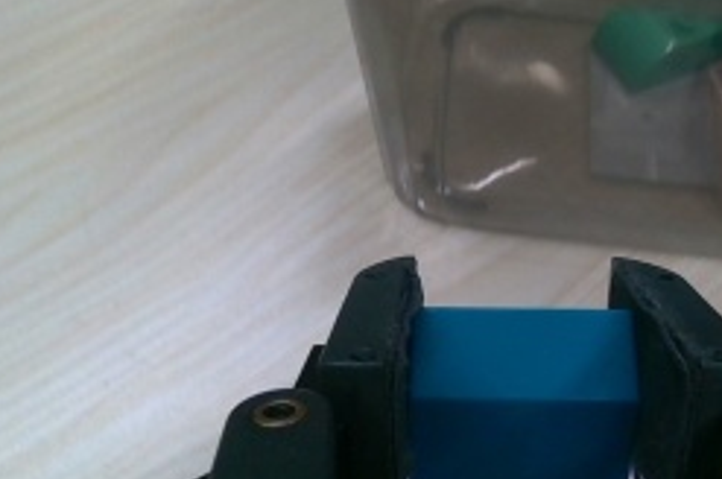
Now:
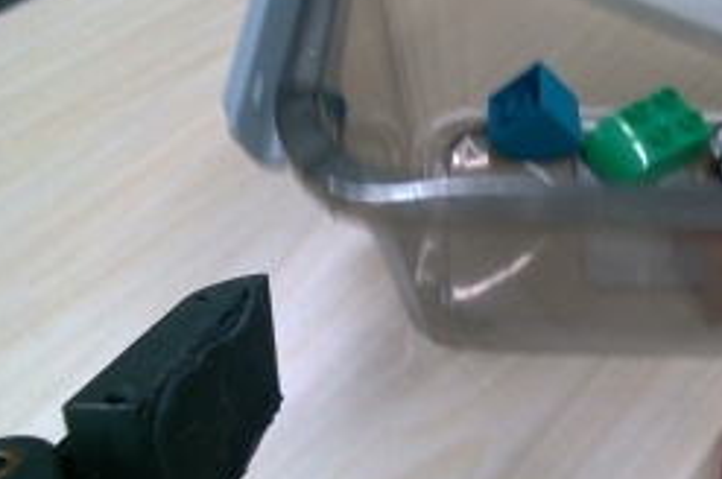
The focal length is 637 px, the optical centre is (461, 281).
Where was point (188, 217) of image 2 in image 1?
[154, 68]
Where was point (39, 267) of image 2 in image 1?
out of view
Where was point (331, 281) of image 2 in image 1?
[309, 148]
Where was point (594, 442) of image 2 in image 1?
hidden
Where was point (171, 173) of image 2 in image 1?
[138, 21]
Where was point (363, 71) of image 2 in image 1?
out of view
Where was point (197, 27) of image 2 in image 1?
out of view
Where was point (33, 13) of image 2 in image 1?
out of view
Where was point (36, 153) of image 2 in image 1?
out of view
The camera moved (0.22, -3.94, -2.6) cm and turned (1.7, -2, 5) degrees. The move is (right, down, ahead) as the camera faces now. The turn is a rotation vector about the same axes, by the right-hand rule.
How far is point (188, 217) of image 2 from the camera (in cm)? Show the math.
Same point in image 1: (154, 68)
Lens distortion: small
Without the rotation = (154, 68) rotated by (-1.7, 2, -5) degrees = (167, 118)
Disparity in y = 118 - 217 = -99 px
Pixels from centre = 118 - 281 = -163 px
Depth = (focal length × move down - pixels from centre × move ahead) / disparity = (637 × (-3.94) - (-163) × (-2.6)) / (-99) = (-2509.78 - 423.8) / (-99) = -2933.58 / (-99) = 29.6 cm
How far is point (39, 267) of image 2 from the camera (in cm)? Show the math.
Same point in image 1: out of view, so can't triangulate
Depth by eye ≈ 28.1 cm
